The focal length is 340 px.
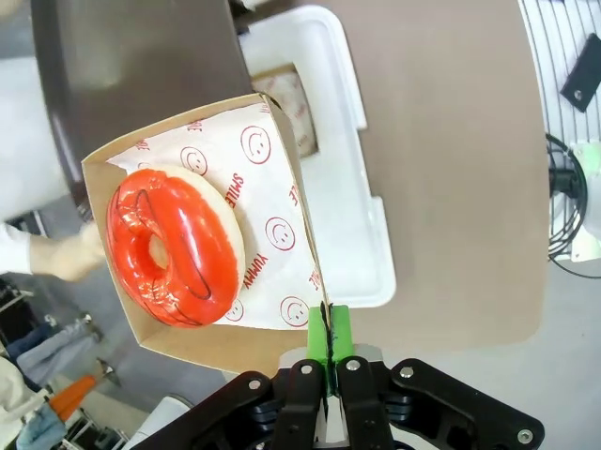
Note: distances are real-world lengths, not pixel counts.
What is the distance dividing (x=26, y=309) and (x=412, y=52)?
15.373ft

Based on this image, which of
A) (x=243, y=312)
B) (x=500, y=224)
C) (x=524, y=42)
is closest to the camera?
(x=243, y=312)

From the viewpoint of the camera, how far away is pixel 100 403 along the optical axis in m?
3.824

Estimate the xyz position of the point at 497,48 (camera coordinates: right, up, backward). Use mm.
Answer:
(263, 241, -353)

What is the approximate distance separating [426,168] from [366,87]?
0.141 metres

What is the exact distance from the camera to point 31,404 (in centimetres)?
188.9

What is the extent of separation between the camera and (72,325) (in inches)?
107.45

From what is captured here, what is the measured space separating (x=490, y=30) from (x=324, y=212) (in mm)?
366

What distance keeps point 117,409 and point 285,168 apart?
481.6cm

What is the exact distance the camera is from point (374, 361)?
119 millimetres

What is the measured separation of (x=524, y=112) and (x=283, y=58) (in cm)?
34.7

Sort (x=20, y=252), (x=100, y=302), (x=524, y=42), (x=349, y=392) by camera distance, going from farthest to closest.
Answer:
(x=100, y=302) → (x=20, y=252) → (x=524, y=42) → (x=349, y=392)

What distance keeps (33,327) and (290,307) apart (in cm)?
458.2

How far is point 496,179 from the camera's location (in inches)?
16.70

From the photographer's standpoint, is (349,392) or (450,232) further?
(450,232)

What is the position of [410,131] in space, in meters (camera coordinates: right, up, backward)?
(0.153, 0.135, -0.440)

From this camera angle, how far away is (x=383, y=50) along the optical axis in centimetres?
40.6

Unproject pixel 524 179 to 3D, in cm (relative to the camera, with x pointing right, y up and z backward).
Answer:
(32.1, 7.1, -40.9)

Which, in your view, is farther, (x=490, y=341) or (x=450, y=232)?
(x=490, y=341)

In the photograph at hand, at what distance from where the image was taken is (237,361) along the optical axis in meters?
0.188

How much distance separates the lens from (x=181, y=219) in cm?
14.6

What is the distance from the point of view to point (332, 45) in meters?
0.411

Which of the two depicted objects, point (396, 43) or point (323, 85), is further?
point (323, 85)
